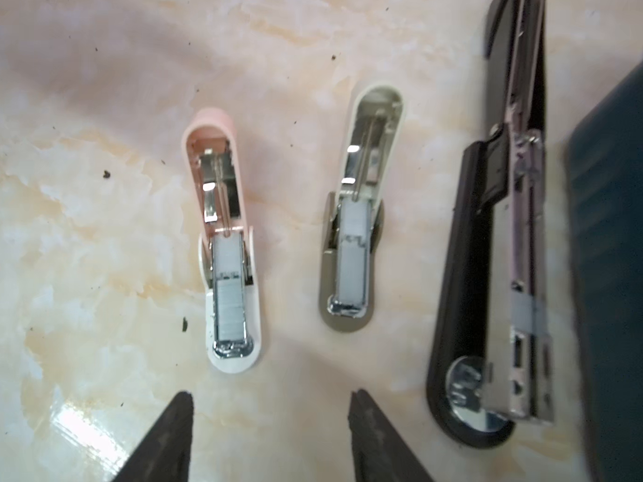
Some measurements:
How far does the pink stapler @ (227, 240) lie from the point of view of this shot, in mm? 147 millimetres.
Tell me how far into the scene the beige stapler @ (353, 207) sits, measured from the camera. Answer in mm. 161 millimetres.
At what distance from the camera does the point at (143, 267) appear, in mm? 160 millimetres.
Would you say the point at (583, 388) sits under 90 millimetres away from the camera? No.
